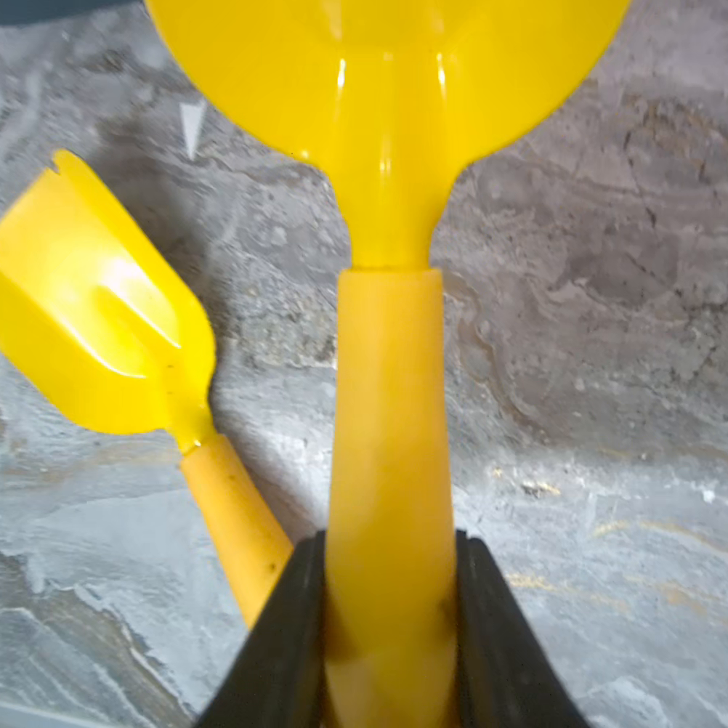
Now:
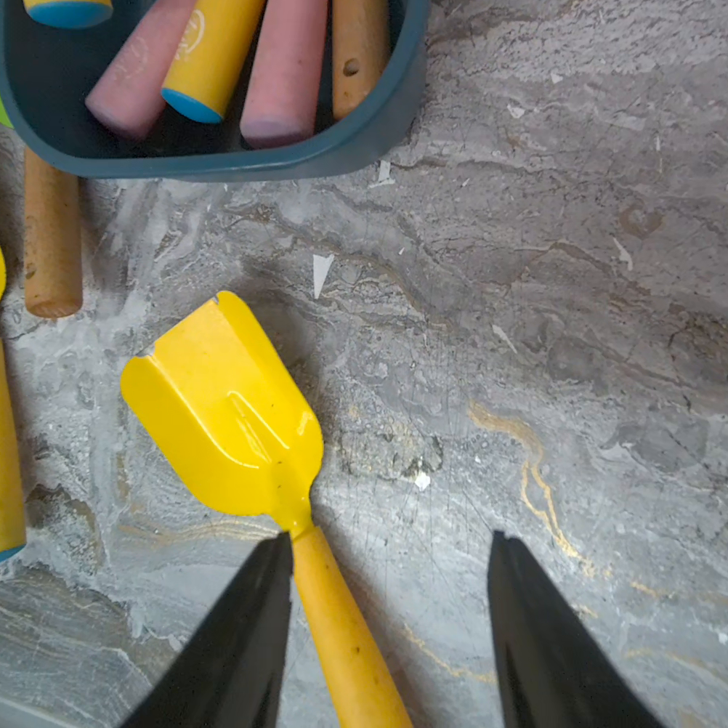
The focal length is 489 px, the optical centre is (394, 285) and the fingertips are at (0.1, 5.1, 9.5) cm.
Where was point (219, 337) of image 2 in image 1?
[71, 219]
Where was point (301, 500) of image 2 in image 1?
[199, 407]
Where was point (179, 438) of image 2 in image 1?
[41, 354]
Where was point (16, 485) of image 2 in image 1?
out of view
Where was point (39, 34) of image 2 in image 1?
out of view
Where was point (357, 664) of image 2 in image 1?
[271, 582]
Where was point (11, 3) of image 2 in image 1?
out of view
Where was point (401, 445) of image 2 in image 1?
[311, 325]
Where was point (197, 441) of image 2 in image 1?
[68, 354]
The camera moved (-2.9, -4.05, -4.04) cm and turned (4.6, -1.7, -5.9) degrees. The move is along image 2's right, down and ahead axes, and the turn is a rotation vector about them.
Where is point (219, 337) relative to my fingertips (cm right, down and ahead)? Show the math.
Same point in image 1: (71, 219)
Lens distortion: small
Corrected for the turn = (71, 219) rotated by (-4.6, 1.7, 5.9) degrees = (101, 228)
Parallax in x = 101 - 219 = -118 px
Pixels from centre = 101 - 394 = -293 px
Depth = (focal length * move right - pixels from centre * move ahead) / parallax = (489 * (-2.9) - (-293) * (-4.04)) / (-118) = (-1418.1 - 1183.72) / (-118) = -2601.82 / (-118) = 22.0 cm
Right of the camera ≈ -7.8 cm
Down from the camera ≈ 2.2 cm
Offset = (right, down, depth) - fingertips = (-7.8, 2.2, 22.0) - (0.1, 5.1, 9.5) = (-7.9, -2.9, 12.5) cm
Is that point where the fingertips would close? no
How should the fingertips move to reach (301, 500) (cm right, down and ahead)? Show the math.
Same point in image 1: (199, 407)
Lens distortion: small
Corrected for the turn = (199, 407) rotated by (-4.6, 1.7, 5.9) degrees = (198, 427)
Parallax in x = 198 - 301 = -103 px
Pixels from centre = 198 - 394 = -196 px
Depth = (focal length * move right - pixels from centre * move ahead) / parallax = (489 * (-2.9) - (-196) * (-4.04)) / (-103) = (-1418.1 - 791.84) / (-103) = -2209.94 / (-103) = 21.5 cm
Right of the camera ≈ -4.1 cm
Down from the camera ≈ 8.8 cm
Offset = (right, down, depth) - fingertips = (-4.1, 8.8, 21.5) - (0.1, 5.1, 9.5) = (-4.2, 3.7, 12.0) cm
Is that point where the fingertips would close? no
